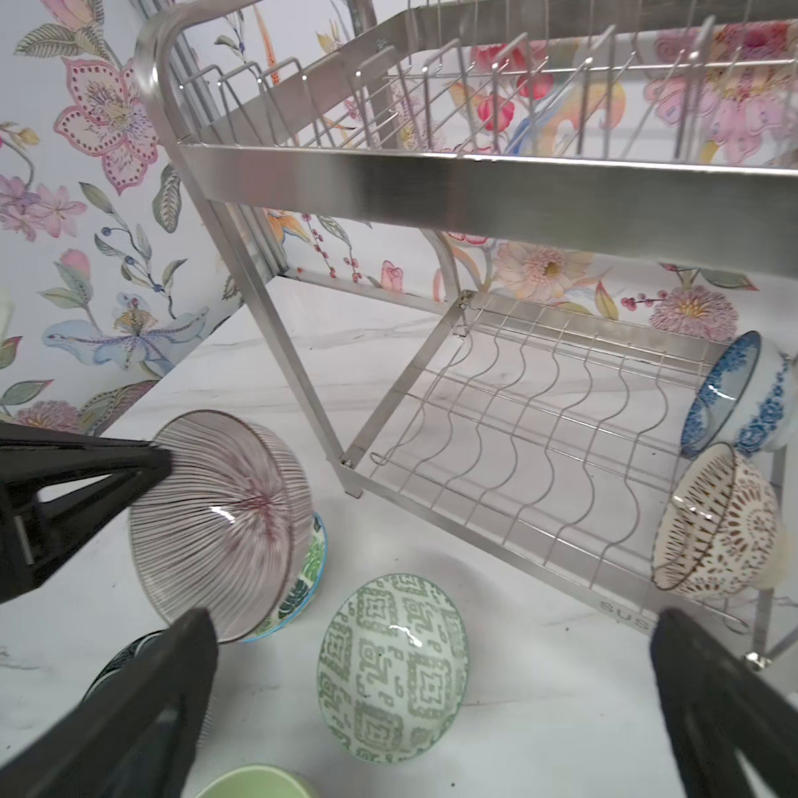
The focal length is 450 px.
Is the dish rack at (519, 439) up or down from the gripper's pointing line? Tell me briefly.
Shift down.
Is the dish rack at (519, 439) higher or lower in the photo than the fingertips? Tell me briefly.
The dish rack at (519, 439) is higher in the photo.
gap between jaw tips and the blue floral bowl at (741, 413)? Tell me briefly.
The blue floral bowl at (741, 413) is 34.9 centimetres away.
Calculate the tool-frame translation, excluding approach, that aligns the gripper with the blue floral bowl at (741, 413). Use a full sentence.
The gripper should go 24.5 centimetres to the right and 9.0 centimetres down.
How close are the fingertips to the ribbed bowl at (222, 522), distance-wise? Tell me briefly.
Estimated at 22.9 centimetres.
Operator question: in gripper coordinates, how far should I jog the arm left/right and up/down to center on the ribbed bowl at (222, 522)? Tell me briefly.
Shift 12.8 centimetres to the left and 11.4 centimetres down.
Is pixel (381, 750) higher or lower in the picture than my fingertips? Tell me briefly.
In the picture, pixel (381, 750) appears lower than the fingertips.
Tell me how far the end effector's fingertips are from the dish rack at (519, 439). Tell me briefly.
42.7 centimetres away.
